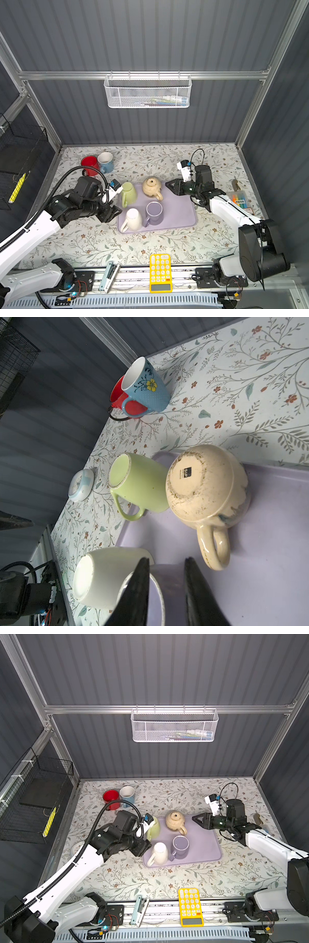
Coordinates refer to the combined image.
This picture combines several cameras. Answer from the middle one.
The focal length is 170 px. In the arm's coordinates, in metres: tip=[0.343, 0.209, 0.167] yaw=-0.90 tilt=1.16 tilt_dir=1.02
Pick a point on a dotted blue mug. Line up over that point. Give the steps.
Dotted blue mug: pixel (151, 389)
Where the gripper would land: (250, 575)
Gap right in the image ≈ -0.106 m
Gap up in the image ≈ 0.339 m
Image right, in the arm's axes = (cos(yaw), sin(yaw)) = (cos(-0.90), sin(-0.90)) = (0.622, -0.783)
Image up, in the arm's axes = (-sin(yaw), cos(yaw)) = (0.783, 0.622)
Move = gap right × image right + gap up × image up = -0.106 × (0.622, -0.783) + 0.339 × (0.783, 0.622) = (0.200, 0.294) m
New position = tip + move = (0.343, 0.209) + (0.200, 0.294) = (0.543, 0.503) m
Length of the move = √(0.200² + 0.294²) = 0.356 m
Lined up to begin with (within 0.02 m)? 0.356 ≥ 0.02, so no
